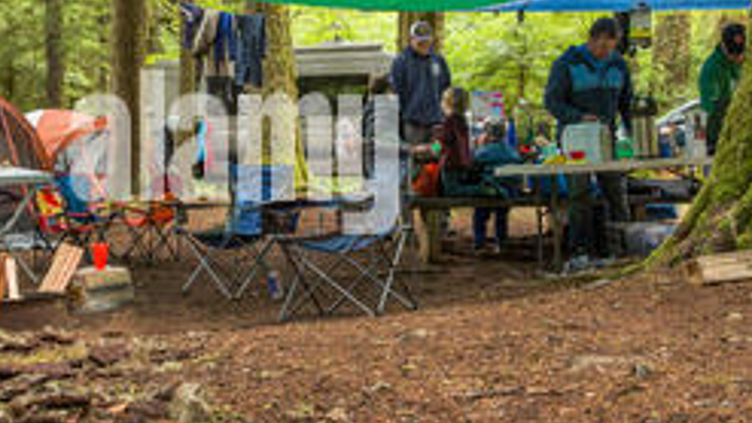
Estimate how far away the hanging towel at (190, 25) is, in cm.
685.9
